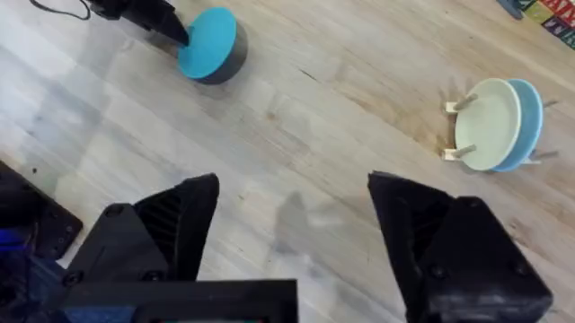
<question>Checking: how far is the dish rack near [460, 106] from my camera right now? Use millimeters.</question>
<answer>454</answer>
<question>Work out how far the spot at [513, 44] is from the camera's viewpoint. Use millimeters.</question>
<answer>484</answer>
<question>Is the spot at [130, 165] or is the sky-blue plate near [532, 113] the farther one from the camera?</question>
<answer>spot at [130, 165]</answer>
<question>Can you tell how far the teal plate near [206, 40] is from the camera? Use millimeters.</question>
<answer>489</answer>
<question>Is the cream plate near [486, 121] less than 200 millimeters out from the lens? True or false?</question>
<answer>False.</answer>
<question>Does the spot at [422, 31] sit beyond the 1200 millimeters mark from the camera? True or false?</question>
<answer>False.</answer>
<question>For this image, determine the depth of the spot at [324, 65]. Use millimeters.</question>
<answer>500</answer>
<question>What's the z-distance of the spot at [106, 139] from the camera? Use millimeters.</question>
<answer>513</answer>
